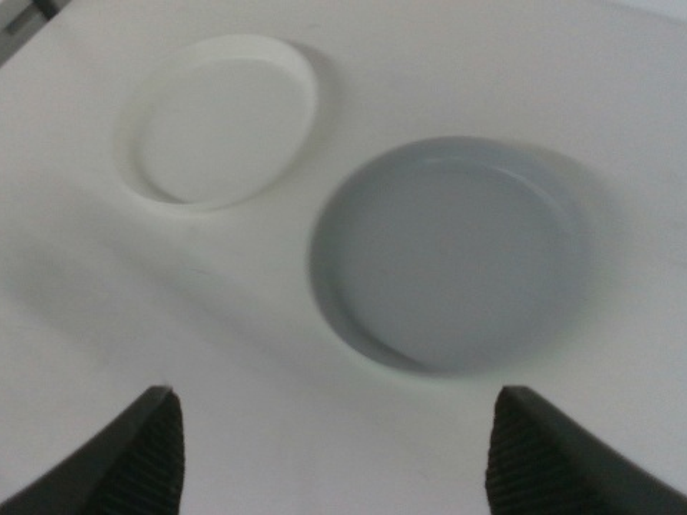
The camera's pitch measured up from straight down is 32 degrees.
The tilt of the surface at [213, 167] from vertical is 89 degrees.
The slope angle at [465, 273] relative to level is 1 degree.
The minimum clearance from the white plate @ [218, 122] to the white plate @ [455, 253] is 61 mm.
